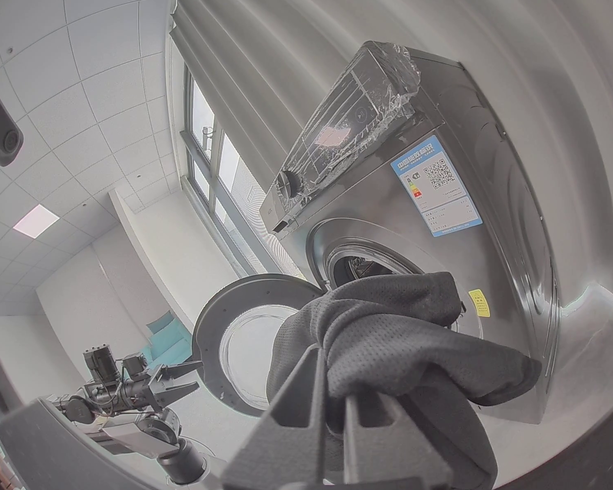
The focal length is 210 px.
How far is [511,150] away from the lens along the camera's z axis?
324mm

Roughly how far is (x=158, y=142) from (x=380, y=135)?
3.51 metres

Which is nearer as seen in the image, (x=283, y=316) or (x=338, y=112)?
(x=338, y=112)

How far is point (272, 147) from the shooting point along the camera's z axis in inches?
43.92

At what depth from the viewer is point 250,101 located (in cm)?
97.4

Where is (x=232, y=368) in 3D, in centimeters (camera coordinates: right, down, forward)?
(-21.3, 34.2, 53.9)

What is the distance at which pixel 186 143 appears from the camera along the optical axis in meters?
2.71

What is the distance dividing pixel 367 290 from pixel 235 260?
418.4 cm

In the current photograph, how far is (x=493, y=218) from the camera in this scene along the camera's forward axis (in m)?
0.18

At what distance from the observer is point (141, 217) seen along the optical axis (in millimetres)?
3522

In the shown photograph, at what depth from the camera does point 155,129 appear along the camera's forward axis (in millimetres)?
2326

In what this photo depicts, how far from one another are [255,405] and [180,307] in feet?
9.36

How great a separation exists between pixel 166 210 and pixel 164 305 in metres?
1.76

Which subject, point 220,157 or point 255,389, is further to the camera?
point 220,157

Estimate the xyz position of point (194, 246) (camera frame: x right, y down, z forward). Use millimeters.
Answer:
(-2134, 47, 3859)

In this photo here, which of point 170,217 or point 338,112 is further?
point 170,217

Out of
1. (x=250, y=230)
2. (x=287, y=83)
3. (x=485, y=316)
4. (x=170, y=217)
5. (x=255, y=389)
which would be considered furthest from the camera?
(x=170, y=217)

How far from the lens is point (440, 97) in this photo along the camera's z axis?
18.5 centimetres

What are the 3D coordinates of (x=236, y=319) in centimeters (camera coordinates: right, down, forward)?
(-19.6, 20.4, 56.6)

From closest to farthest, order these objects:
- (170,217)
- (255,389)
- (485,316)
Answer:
(485,316)
(255,389)
(170,217)

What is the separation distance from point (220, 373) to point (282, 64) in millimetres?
1182

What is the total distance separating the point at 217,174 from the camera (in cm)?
274.0

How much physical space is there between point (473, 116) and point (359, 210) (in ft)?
0.79
